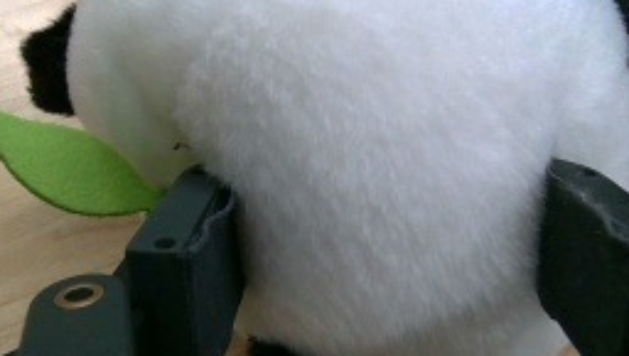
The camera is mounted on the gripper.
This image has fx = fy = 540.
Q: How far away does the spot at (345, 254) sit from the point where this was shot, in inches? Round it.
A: 4 inches.
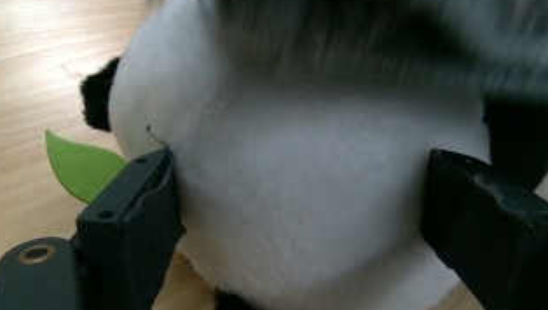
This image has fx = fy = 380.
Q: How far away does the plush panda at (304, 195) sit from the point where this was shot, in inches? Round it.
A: 4 inches.
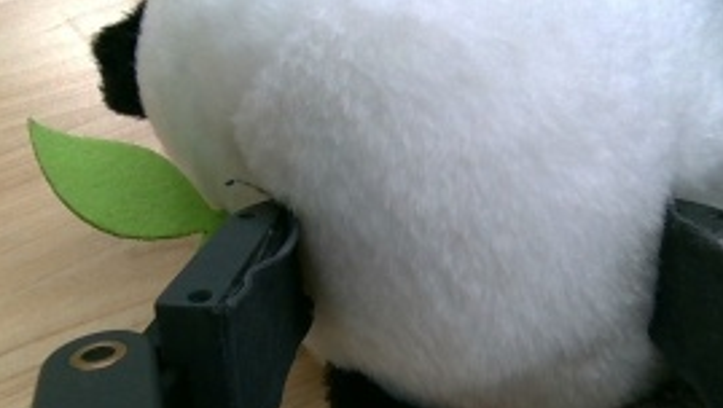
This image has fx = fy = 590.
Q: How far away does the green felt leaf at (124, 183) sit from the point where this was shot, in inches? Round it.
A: 7 inches.
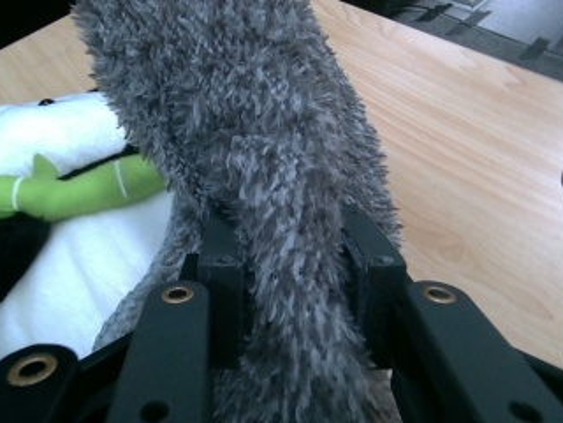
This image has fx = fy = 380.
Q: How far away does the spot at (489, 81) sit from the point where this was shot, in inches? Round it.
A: 13 inches.
